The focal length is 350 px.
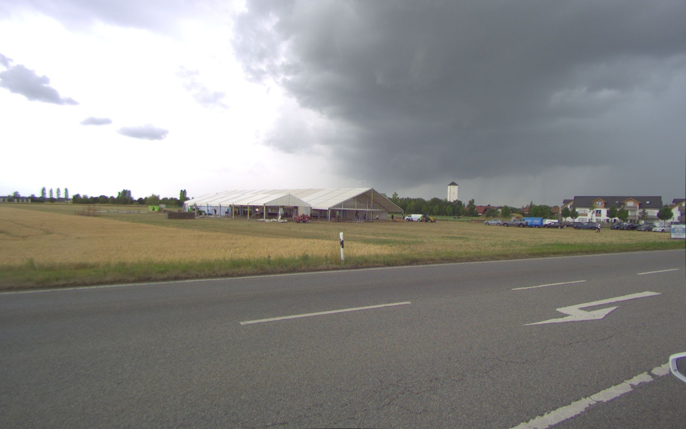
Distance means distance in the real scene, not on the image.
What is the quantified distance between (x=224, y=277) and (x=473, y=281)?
19.3ft

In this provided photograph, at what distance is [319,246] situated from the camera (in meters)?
16.7

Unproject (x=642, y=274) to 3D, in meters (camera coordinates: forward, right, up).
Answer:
(10.05, 8.50, -1.57)

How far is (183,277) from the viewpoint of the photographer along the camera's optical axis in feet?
26.9

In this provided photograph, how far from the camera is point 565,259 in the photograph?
1354 centimetres

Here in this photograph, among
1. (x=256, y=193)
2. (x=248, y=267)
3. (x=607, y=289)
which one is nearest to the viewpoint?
(x=607, y=289)

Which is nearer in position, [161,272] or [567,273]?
[161,272]

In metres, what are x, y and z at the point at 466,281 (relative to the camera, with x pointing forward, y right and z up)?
(8.45, 2.90, -1.48)

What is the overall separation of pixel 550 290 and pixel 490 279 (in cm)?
146

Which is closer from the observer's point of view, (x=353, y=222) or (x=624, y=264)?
(x=624, y=264)

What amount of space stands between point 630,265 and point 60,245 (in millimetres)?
20516

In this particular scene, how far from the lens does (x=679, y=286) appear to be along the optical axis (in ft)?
26.9

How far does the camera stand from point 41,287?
674 centimetres

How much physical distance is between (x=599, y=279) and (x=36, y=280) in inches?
511

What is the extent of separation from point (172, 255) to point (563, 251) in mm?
17099

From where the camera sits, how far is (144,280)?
7.67 meters

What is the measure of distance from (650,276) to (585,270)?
1.51 meters

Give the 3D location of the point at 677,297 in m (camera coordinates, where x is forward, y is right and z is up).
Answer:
(7.01, 6.60, -1.55)

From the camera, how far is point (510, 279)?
29.0 ft

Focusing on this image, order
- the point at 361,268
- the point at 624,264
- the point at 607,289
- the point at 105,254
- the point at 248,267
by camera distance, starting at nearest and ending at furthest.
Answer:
1. the point at 607,289
2. the point at 248,267
3. the point at 361,268
4. the point at 105,254
5. the point at 624,264

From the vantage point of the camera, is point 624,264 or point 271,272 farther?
point 624,264

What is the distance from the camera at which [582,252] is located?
54.0 feet

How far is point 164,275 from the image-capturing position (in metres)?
8.20
